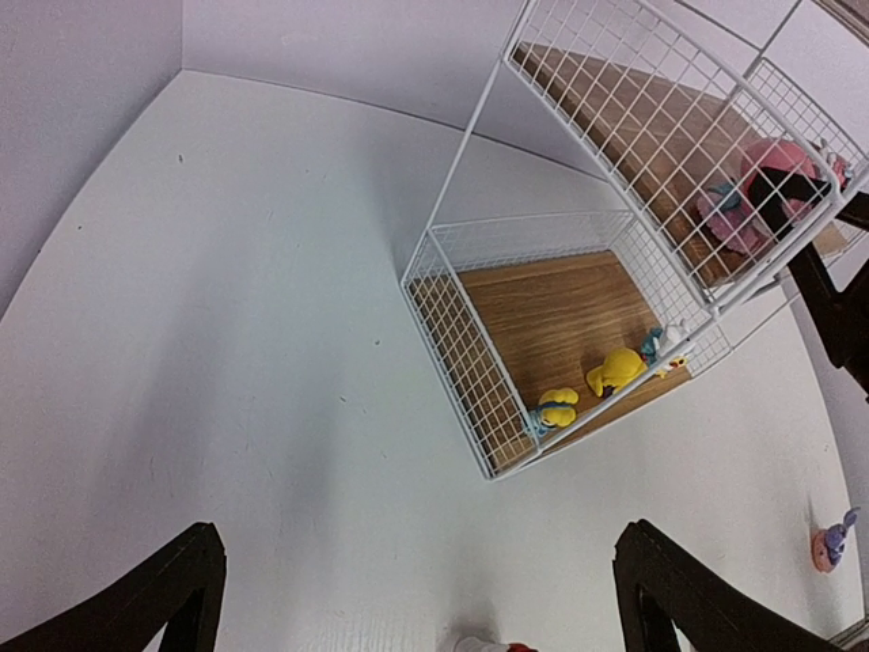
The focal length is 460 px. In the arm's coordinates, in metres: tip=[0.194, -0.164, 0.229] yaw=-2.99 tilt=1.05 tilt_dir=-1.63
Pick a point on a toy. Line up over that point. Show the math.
Toy: at (622, 366)
Spot straight below the gripper: (307, 571)
Offset right in the image ≈ 0.249 m
Offset up in the image ≈ 0.168 m
Image right, in the arm's axes = (cos(yaw), sin(yaw)) = (cos(-2.99), sin(-2.99)) = (-0.989, -0.151)
Image up, in the arm's axes = (-sin(yaw), cos(yaw)) = (0.151, -0.989)
Move = offset right · image right + offset up · image up = 0.249 · (-0.989, -0.151) + 0.168 · (0.151, -0.989) = (-0.221, -0.204) m
Goal = tip + move = (0.194, -0.164) + (-0.221, -0.204) = (-0.027, -0.368) m
Length of the move = √((-0.221)² + (-0.204)²) = 0.301 m
Already lined up (within 0.02 m)? 0.301 ≥ 0.02, so no
